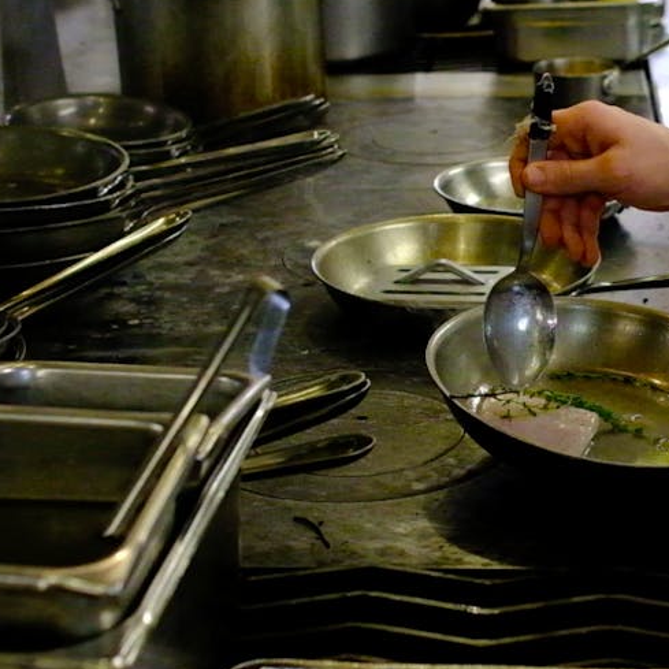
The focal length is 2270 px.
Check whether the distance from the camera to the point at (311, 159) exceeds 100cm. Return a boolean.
True
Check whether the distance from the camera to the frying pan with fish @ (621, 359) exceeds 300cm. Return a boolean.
False
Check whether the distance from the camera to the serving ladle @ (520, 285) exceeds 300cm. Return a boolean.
False
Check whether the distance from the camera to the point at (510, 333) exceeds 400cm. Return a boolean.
False
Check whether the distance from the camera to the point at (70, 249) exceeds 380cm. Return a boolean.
False
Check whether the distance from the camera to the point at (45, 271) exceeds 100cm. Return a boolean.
True
